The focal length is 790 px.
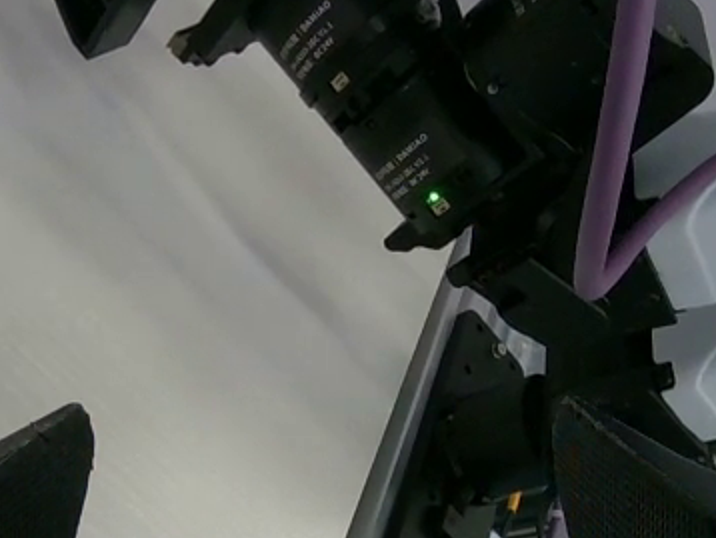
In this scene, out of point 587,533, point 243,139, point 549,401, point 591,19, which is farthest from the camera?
point 243,139

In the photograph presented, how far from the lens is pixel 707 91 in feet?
0.846

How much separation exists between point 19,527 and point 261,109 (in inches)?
14.91

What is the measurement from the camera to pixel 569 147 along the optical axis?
10.92 inches

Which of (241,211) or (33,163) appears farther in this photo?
(241,211)

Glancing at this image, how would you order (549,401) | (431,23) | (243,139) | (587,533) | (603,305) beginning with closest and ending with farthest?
(587,533) → (431,23) → (603,305) → (549,401) → (243,139)

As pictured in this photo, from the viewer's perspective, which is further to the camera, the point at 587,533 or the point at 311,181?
the point at 311,181

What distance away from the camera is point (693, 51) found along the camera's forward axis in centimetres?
24.7

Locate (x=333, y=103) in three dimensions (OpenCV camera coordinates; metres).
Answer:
(-0.010, -0.061, 0.294)

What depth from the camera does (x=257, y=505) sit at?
35.5 cm

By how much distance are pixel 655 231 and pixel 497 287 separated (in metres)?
0.061

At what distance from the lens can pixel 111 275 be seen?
13.49 inches

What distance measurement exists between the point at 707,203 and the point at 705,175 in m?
0.011

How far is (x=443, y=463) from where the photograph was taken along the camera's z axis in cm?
44.5

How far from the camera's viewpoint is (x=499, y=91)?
26.3 centimetres

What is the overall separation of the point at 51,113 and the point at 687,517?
0.329 m

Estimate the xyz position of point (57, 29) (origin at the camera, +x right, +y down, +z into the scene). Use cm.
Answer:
(-14.3, -11.4, 37.3)

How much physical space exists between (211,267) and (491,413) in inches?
6.88

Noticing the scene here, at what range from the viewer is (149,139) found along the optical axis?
0.390 m

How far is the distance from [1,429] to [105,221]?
0.358 ft

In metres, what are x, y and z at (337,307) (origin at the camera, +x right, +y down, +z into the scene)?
(-0.012, 0.022, 0.450)

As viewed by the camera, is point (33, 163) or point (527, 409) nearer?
point (33, 163)

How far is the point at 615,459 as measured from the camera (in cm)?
11.7
